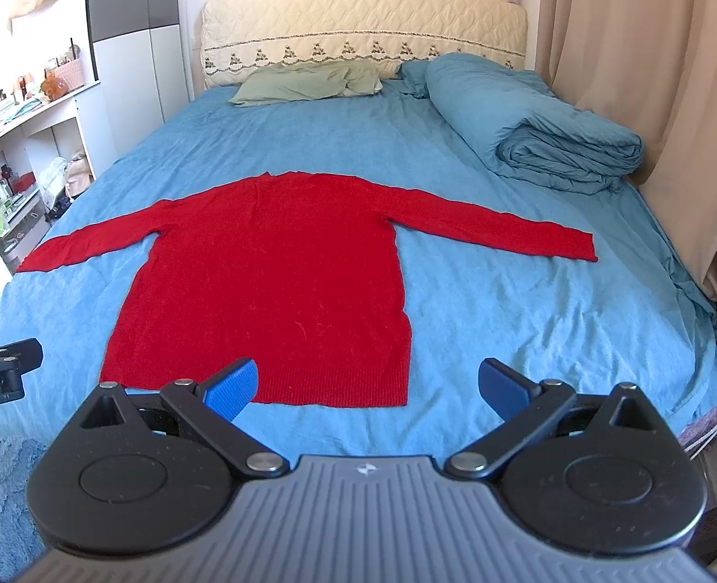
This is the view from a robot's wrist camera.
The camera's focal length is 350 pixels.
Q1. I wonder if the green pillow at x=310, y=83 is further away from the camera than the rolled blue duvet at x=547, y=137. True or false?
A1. True.

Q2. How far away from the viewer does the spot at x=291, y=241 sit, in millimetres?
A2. 586 mm.

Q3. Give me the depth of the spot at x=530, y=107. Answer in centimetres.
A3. 66.6 cm.

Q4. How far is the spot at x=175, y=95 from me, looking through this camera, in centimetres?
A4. 150.5 cm.

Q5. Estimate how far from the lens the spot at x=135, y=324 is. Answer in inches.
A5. 17.6 in.

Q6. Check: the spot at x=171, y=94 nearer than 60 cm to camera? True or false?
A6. False.

